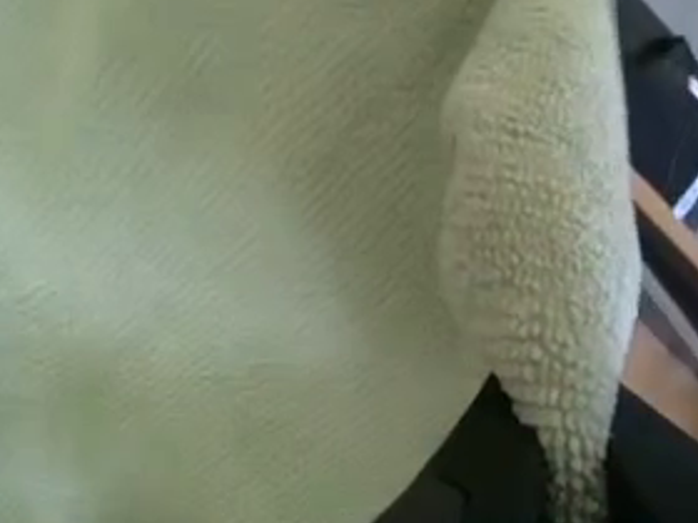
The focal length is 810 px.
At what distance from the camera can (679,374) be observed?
0.877ft

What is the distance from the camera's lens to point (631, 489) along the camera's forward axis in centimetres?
6.9

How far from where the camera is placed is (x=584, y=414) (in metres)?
0.086

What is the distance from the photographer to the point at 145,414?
0.552ft

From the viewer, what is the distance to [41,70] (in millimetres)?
168

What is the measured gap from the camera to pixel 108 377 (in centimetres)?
17.0

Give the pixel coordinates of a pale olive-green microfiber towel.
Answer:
[135, 210]

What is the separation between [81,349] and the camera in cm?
17.1

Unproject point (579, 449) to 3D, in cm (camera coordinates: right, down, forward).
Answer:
(2.3, 1.9, 7.9)

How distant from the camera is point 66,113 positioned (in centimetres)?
16.8

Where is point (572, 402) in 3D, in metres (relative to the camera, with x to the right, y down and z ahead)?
(0.025, 0.016, 0.087)
